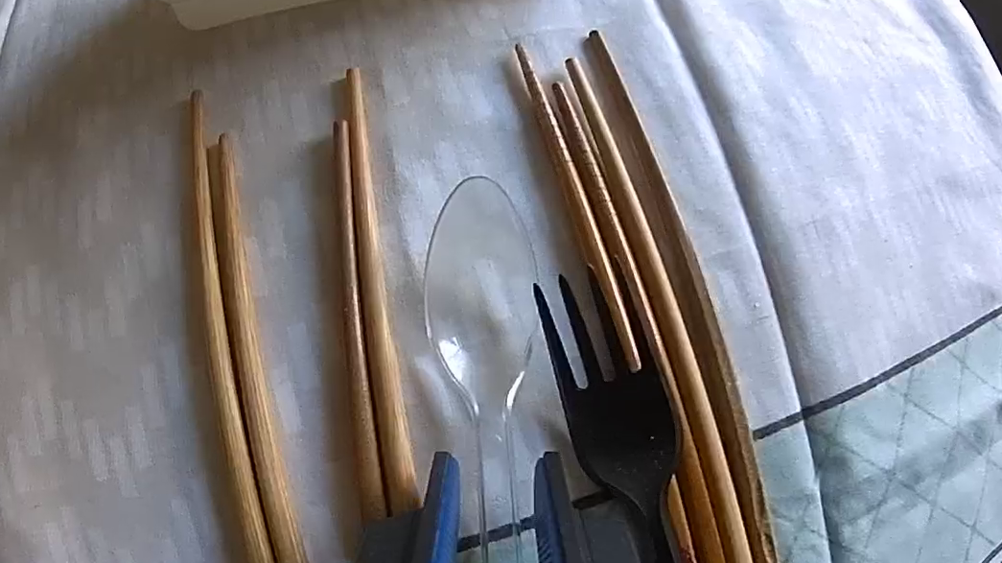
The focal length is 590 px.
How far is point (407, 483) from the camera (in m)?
0.130
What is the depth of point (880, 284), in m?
0.160
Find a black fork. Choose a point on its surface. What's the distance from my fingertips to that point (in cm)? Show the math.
Where the fingertips would meet: at (492, 482), depth ≈ 13.1 cm
Black fork: at (623, 429), depth ≈ 13.8 cm
Ahead = object depth - fingertip depth = 13.8 - 13.1 = 0.7 cm
Right of the fingertips ≈ 3.1 cm
Down from the fingertips ≈ -1.1 cm
Distance = √(ahead² + right² + down²) = √(0.7² + 3.1² + (-1.1)²) = 3.4 cm
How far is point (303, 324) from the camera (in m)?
0.139
